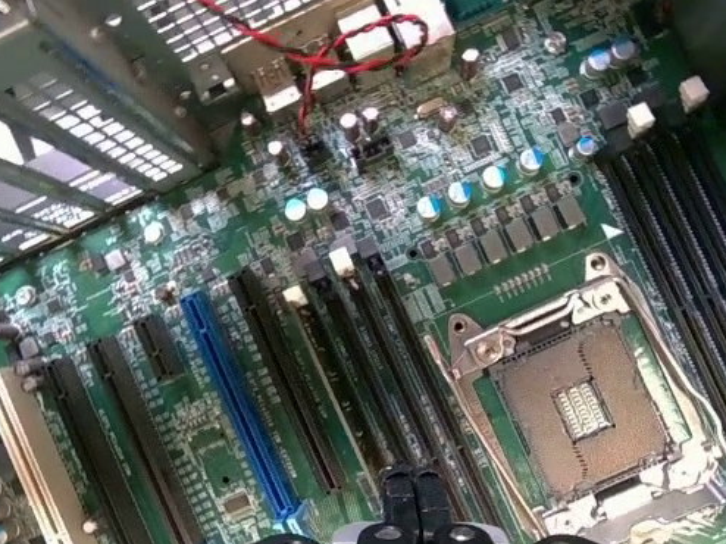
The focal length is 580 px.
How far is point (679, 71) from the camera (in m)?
0.214
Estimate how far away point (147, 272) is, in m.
0.227
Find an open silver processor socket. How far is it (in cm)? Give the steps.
Position in the image: (578, 408)
Edges: (535, 308), (645, 519)
Span in the image = √((645 − 535)² + (519 − 308)²) = 238 px
Physical span ≈ 8.5 cm
Depth = focal length × physical span / span in the image = 580 × 8.5 / 238 = 20.7 cm
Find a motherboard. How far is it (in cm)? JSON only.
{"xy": [487, 185], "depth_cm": 21.0}
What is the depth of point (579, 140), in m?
0.208
